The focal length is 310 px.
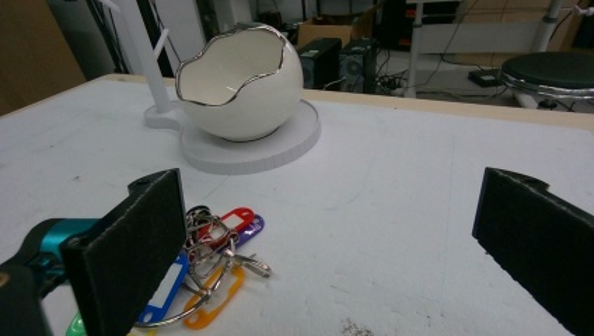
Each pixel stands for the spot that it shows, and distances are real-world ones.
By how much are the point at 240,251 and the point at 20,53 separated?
1.91 meters

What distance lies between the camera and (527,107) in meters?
1.49

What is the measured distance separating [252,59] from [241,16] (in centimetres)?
284.2

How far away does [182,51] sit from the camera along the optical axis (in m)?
2.26

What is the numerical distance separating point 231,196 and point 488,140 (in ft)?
0.86

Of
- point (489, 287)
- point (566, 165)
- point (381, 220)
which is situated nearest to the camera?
point (489, 287)

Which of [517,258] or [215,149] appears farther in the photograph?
[215,149]

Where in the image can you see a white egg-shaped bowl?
(240, 84)

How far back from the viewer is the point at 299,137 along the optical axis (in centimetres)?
32.7

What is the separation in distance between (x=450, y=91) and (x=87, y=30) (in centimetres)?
228.9

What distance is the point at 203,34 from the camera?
2479mm

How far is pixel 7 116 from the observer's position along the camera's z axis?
49.7 cm

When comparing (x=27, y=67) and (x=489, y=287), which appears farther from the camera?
(x=27, y=67)

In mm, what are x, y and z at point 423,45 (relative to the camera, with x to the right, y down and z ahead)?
(667, -643, 1597)

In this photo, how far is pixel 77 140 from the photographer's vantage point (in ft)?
1.33

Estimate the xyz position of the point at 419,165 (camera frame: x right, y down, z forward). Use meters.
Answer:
(0.116, -0.001, 0.289)

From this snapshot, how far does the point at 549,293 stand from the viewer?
70mm

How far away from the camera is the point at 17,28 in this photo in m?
1.45
